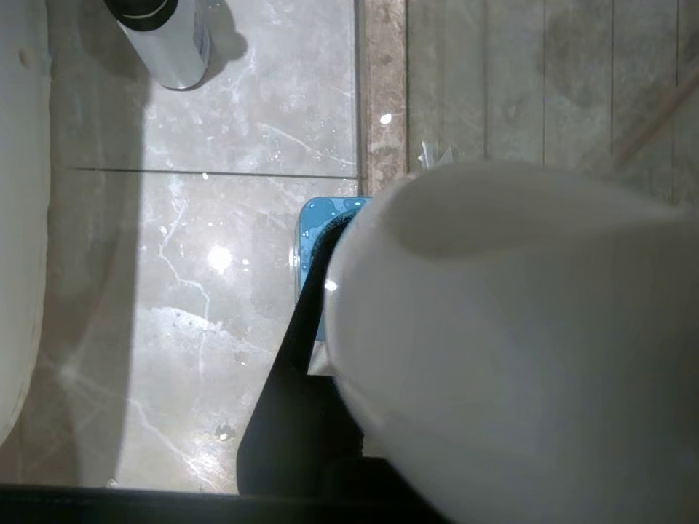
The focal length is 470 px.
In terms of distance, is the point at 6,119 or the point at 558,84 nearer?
the point at 6,119

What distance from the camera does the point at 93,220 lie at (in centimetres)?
46.5

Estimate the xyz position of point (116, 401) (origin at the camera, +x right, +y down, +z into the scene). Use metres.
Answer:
(-0.236, 0.141, 0.469)

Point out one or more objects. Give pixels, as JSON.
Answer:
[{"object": "blurred white handle", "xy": [531, 348]}]

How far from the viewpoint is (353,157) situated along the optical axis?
0.497 meters

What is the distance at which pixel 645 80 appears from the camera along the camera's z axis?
1.757 ft

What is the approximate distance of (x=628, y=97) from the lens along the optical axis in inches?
20.95

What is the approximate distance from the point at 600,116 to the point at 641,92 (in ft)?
0.196

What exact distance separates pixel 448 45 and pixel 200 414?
0.463 m

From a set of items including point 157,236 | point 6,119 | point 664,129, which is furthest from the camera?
point 664,129

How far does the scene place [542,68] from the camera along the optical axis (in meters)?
0.518

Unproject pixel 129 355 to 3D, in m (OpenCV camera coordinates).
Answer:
(-0.223, 0.095, 0.471)

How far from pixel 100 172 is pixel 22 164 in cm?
6.7

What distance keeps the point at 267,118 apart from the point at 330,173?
0.087m

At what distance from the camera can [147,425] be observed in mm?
474

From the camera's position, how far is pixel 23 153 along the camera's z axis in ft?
1.361

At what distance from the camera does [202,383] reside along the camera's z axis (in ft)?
1.581

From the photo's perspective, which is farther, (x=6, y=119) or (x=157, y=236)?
(x=157, y=236)
